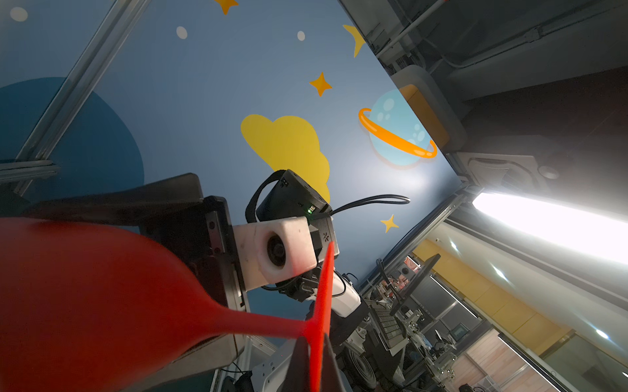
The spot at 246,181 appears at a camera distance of 706 mm.
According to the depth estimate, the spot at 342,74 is 690 mm from the camera.
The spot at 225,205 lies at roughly 159 mm from the camera.
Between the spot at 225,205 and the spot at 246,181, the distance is 569 mm.
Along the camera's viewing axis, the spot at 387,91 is 726 mm out.
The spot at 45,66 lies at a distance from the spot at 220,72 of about 362 mm.
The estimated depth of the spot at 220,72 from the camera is 630 mm.
